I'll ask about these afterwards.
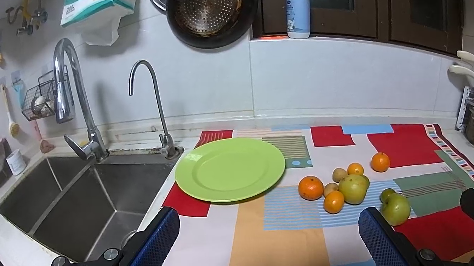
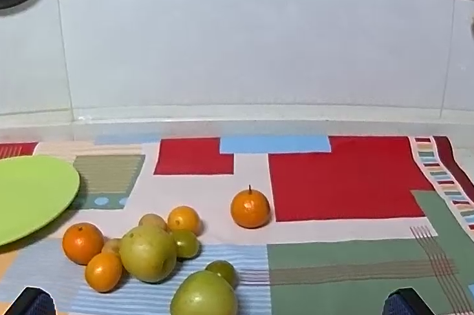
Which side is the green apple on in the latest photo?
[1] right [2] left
2
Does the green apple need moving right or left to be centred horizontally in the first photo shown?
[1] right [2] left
2
